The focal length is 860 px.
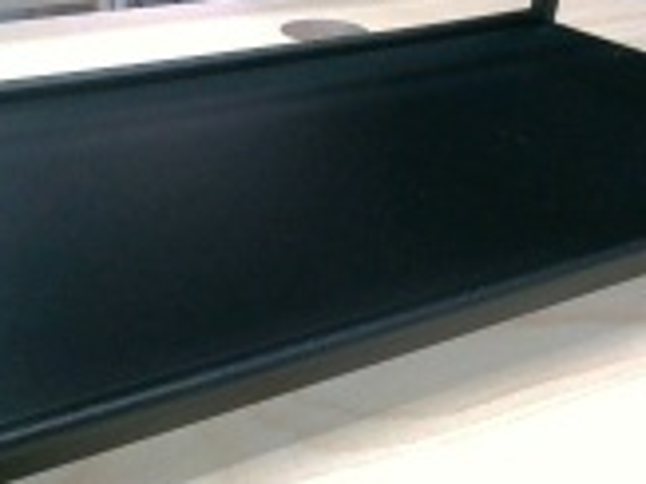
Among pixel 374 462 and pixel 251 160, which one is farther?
pixel 251 160

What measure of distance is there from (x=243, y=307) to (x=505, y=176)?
0.15m

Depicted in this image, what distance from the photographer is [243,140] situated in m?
0.36

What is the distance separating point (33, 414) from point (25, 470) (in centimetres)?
1.3

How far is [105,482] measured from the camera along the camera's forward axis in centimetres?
19.8

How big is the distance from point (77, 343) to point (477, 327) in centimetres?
12.2

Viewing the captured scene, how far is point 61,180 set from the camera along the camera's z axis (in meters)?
0.31

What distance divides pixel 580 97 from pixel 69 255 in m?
0.29

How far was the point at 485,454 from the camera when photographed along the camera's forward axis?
222 millimetres

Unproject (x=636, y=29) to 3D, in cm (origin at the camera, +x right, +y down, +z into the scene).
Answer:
(21.3, -14.6, 62.4)

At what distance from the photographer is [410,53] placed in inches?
19.56

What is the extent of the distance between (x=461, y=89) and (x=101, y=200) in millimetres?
217

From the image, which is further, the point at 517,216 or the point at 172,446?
the point at 517,216

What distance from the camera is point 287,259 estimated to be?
27.7 cm

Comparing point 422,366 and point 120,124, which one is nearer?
point 422,366

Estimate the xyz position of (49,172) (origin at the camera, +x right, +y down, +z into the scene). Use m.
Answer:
(-0.104, -0.026, 0.317)

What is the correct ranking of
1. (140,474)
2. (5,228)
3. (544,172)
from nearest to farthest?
1. (140,474)
2. (5,228)
3. (544,172)

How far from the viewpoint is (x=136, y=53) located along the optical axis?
1.684ft

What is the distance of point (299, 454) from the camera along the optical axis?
0.702ft

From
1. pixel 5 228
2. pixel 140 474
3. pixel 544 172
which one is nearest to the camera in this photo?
pixel 140 474

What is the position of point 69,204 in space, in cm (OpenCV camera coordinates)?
(-9.0, -1.3, 29.7)

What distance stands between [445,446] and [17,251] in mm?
142

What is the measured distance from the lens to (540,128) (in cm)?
40.5
